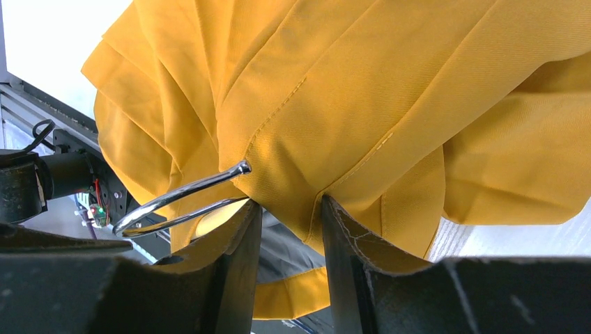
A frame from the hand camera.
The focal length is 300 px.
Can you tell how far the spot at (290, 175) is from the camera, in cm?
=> approximately 14.2 cm
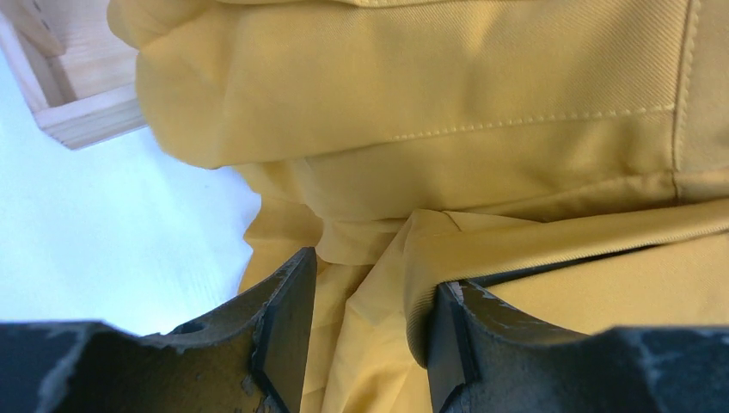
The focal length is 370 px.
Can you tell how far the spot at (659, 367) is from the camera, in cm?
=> approximately 3.1 cm
